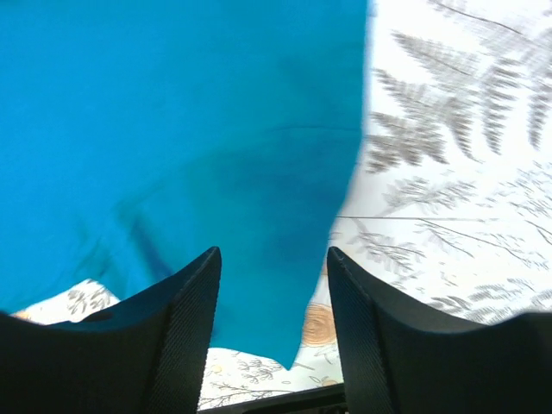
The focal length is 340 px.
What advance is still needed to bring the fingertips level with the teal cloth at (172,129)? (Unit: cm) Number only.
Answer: 7.2
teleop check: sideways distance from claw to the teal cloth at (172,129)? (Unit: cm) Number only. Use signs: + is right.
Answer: -5.6
